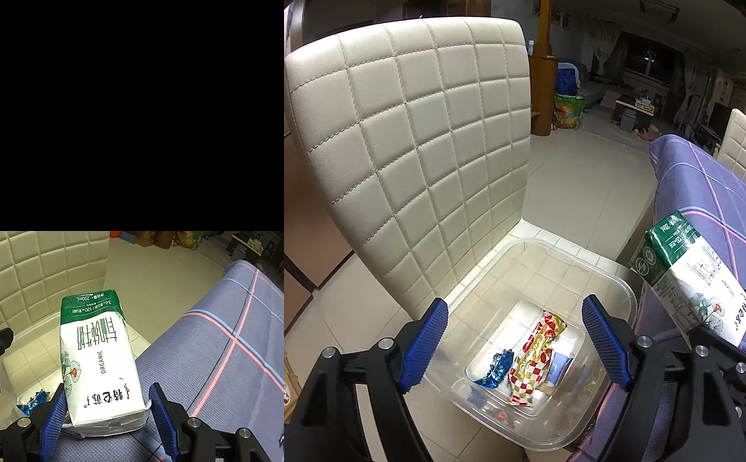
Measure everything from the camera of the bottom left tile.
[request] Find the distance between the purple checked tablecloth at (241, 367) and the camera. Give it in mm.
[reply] Approx. 189 mm.
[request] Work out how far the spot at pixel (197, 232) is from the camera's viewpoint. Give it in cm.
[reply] Approx. 204.4 cm.
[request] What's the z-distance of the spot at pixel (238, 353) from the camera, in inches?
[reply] Approx. 7.9 in.
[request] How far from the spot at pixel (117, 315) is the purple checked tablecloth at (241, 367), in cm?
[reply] Approx. 15.6 cm.
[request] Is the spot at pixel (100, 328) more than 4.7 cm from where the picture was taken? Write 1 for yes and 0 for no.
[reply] 1
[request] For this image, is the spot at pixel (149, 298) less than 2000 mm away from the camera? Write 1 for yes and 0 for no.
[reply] 1
